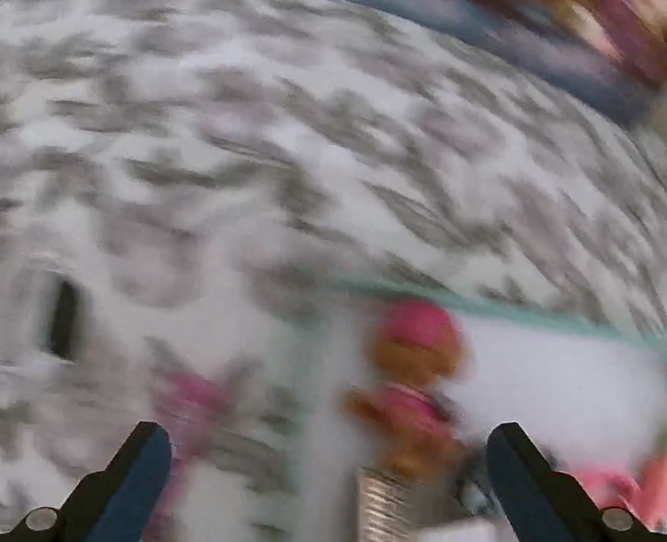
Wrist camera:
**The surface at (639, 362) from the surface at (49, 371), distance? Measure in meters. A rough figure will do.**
0.36m.

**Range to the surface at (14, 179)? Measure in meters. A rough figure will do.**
0.21m.

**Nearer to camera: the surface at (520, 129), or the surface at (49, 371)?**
The surface at (49, 371).

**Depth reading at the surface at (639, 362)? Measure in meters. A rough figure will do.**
0.26m.

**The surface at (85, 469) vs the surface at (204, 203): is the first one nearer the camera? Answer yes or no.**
Yes.

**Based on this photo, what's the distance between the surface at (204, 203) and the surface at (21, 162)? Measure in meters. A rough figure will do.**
0.12m.

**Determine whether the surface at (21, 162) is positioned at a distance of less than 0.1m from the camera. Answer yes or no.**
No.

